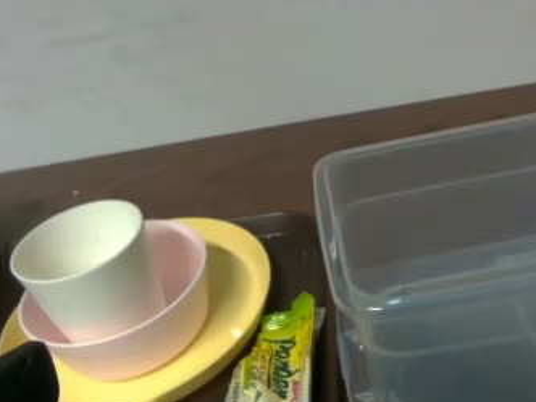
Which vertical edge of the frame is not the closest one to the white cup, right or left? right
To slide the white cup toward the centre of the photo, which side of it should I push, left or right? left
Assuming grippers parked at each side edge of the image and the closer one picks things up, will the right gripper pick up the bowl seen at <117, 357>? no
